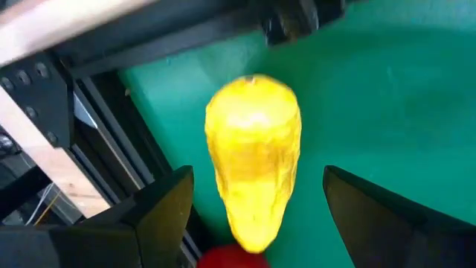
- the yellow pepper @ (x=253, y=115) height off gripper centerline, wrist view: 3.5 cm up
- lens-to-yellow pepper distance: 7.9 cm
- sideways move to the yellow pepper: 0.5 cm to the left
